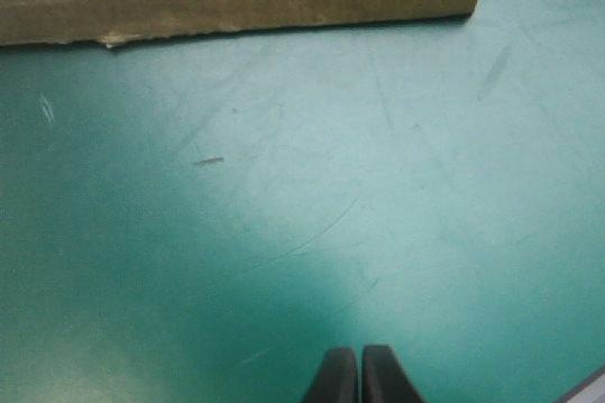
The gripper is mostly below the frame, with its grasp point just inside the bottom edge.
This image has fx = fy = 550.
To center on the brown box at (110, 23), the arm must translate left.
Counting only the direction the gripper points, the brown box is ahead of the jaw tips by 0.093 m.
Pointing the TCP at the brown box means moving it in the image up.
